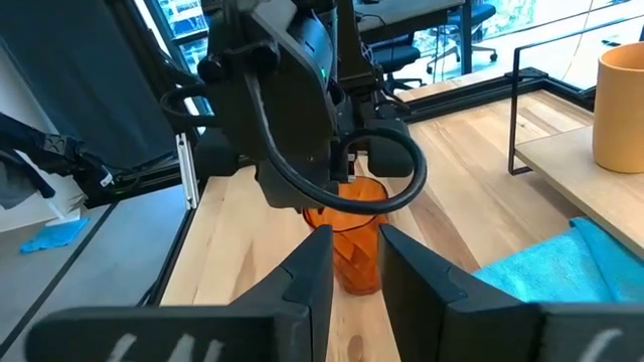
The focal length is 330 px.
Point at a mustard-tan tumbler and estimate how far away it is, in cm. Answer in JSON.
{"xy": [618, 129], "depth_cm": 34.3}
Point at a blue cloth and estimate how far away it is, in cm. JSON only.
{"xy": [578, 267], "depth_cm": 31.8}
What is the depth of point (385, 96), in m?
0.71
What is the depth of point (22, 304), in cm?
187.9
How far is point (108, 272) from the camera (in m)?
1.93
